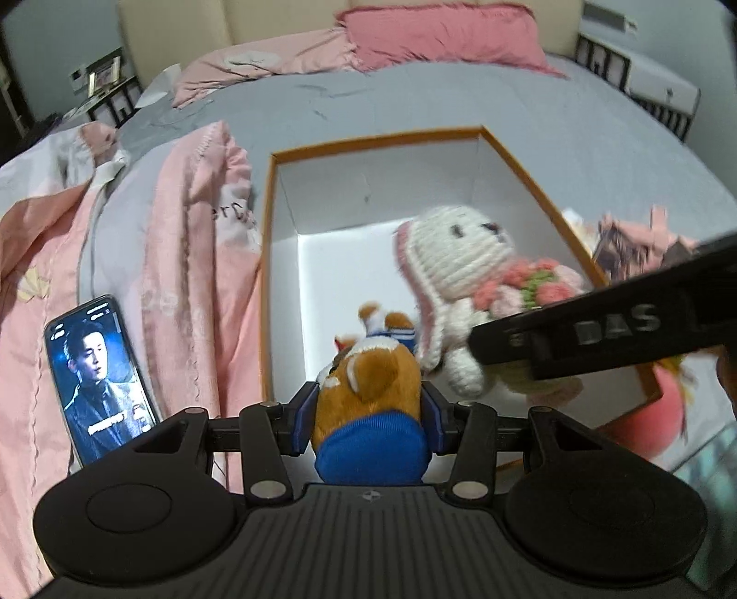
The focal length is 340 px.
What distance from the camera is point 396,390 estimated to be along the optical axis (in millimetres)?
122

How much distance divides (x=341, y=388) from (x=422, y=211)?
30.9 centimetres

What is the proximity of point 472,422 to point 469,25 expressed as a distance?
126.3cm

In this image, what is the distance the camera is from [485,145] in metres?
0.32

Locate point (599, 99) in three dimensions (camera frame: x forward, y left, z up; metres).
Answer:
(0.688, -0.662, 0.589)

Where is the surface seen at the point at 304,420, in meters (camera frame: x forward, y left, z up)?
(0.109, 0.021, -0.039)

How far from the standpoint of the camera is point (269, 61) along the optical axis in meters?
0.88

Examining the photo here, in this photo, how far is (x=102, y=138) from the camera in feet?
0.96

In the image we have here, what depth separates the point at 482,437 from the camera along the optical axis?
0.08 m

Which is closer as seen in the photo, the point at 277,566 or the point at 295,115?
the point at 277,566

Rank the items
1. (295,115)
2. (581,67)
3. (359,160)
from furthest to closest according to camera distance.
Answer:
(581,67), (295,115), (359,160)

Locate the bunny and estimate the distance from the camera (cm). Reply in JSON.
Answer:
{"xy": [454, 262], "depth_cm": 16.1}

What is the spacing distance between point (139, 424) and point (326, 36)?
1211 millimetres

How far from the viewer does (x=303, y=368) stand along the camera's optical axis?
0.29 metres

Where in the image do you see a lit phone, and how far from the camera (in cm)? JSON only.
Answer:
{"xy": [99, 373], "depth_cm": 18.5}

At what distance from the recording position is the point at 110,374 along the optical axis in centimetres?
18.9

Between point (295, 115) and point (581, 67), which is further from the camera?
point (581, 67)

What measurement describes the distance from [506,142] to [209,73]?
99.0 cm

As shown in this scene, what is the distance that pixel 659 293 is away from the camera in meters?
0.07
